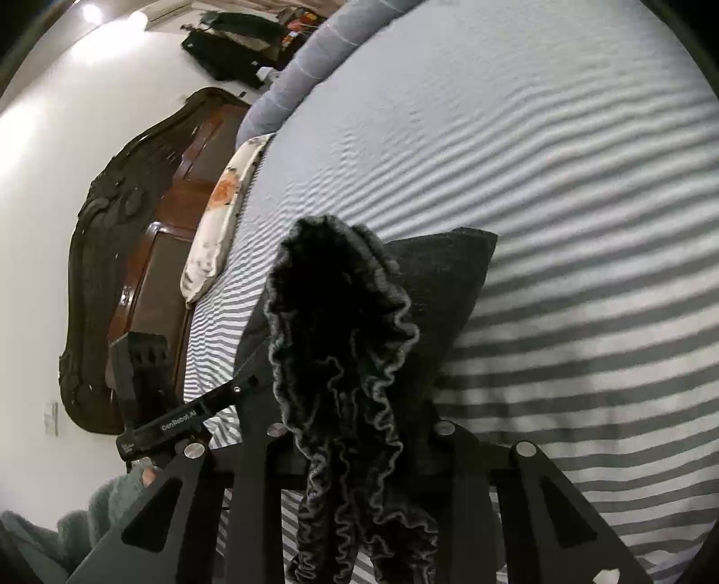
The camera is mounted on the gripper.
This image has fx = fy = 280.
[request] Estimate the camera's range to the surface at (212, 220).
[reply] 29.3in
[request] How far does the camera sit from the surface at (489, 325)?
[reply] 5.6in
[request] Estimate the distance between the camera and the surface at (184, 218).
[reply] 43.5in
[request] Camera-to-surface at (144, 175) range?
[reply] 40.7in
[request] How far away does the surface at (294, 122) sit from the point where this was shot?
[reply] 28.8in
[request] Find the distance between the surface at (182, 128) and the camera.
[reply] 46.4in
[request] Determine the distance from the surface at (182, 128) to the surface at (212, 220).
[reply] 44.0in
